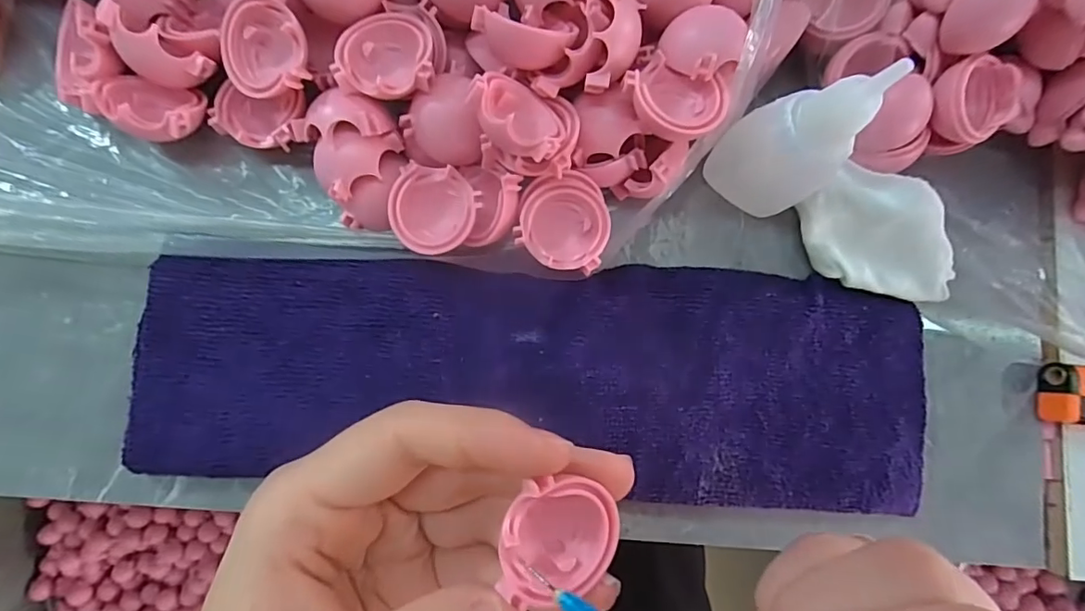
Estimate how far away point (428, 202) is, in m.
0.168
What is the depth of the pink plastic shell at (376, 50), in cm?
16.5
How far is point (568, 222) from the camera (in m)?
0.172
